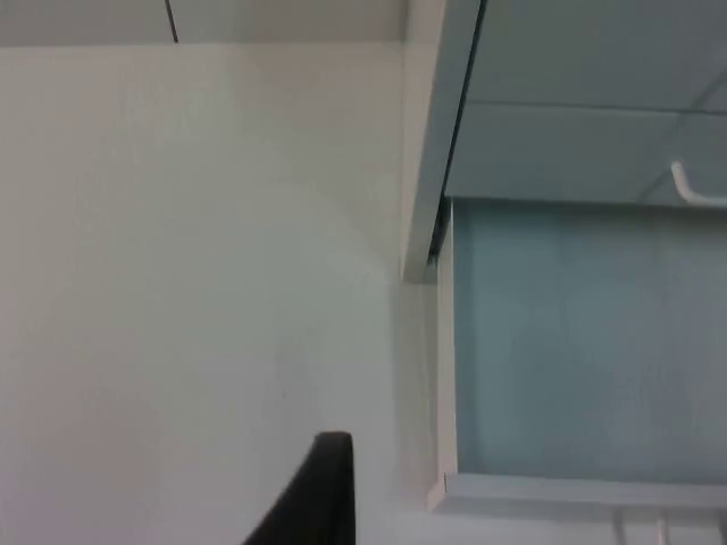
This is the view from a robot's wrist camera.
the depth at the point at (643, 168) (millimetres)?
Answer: It's roughly 392 mm from the lens.
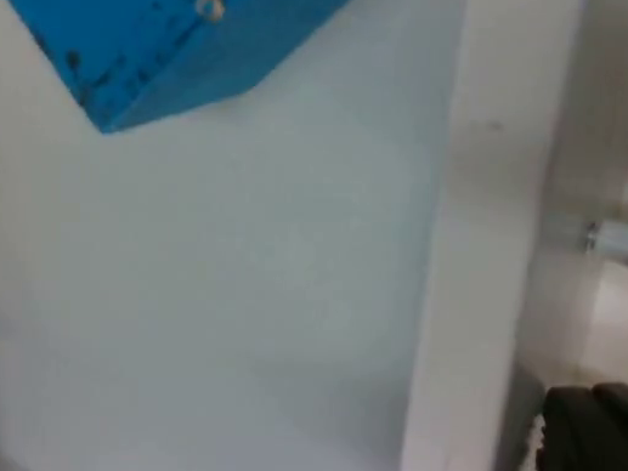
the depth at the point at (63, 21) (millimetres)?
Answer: It's roughly 132 mm from the lens.
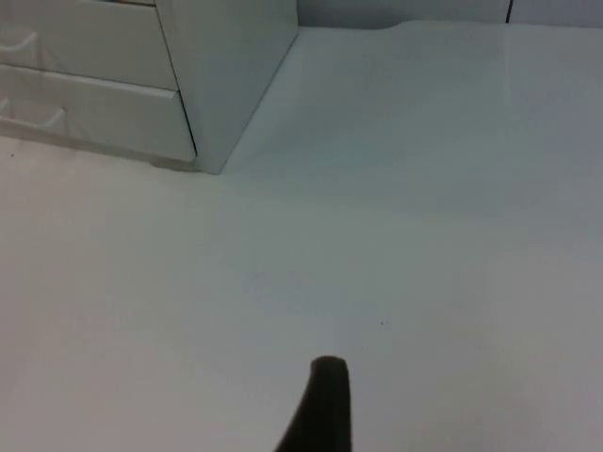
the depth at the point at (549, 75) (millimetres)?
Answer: It's roughly 629 mm from the lens.
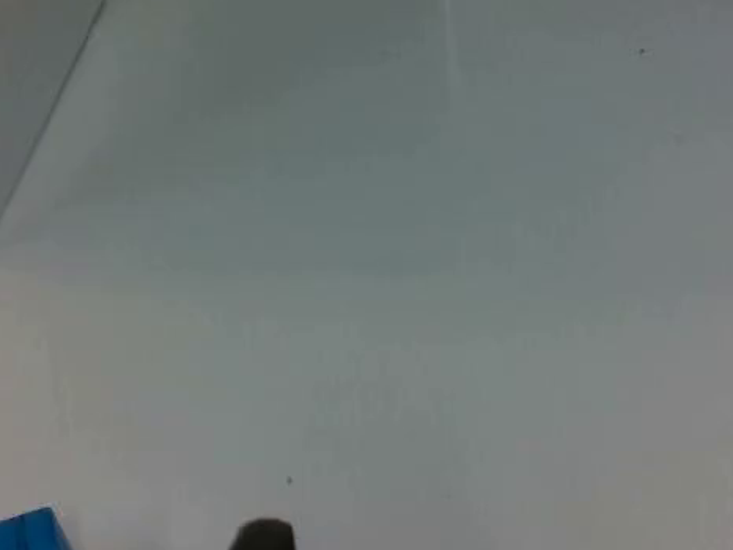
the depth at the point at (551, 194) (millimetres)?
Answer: It's roughly 573 mm from the lens.
